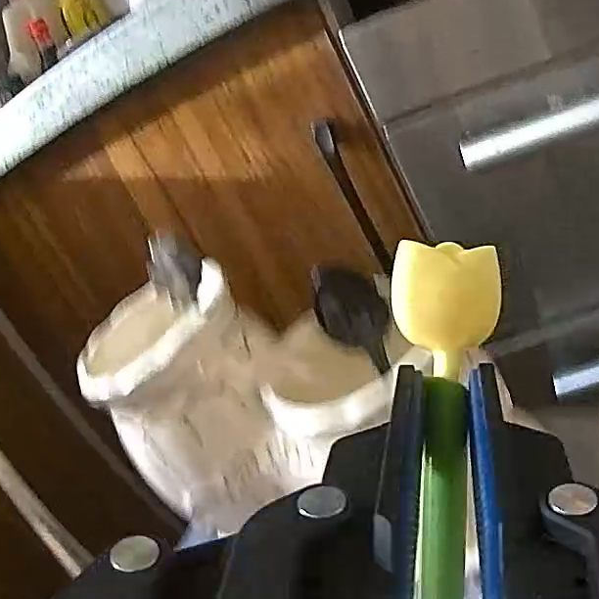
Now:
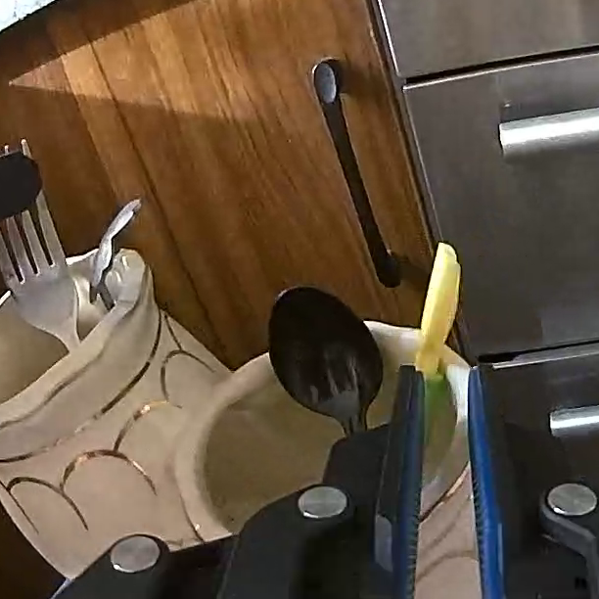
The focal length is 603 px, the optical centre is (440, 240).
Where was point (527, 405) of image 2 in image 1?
[532, 376]
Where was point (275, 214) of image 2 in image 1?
[302, 249]
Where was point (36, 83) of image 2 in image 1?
[87, 175]
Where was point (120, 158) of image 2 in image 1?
[167, 223]
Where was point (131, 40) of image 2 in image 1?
[164, 129]
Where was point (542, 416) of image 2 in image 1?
[547, 382]
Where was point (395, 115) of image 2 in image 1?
[382, 153]
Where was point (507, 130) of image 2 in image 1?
[467, 150]
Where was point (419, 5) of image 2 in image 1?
[383, 63]
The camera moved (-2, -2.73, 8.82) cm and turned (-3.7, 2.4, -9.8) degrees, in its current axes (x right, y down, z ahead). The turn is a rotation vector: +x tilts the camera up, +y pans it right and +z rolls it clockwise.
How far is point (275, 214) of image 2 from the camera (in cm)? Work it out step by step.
Match in image 1: (302, 249)
Lens distortion: small
Corrected for the turn = (302, 249) rotated by (3.7, -2.4, 9.8) degrees = (279, 184)
Disparity in y = 184 - 214 = -30 px
Pixels from centre = 184 - 240 = -56 px
Depth = (focal length * move down - pixels from centre * move ahead) / disparity = (603 * (-2.73) - (-56) * 8.82) / (-30) = (-1646.19 - (-493.92)) / (-30) = -1152.27 / (-30) = 38.4 cm
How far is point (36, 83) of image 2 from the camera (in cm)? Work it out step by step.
Match in image 1: (87, 175)
Lens distortion: too large to triangulate
Estimated depth ~ 34.5 cm
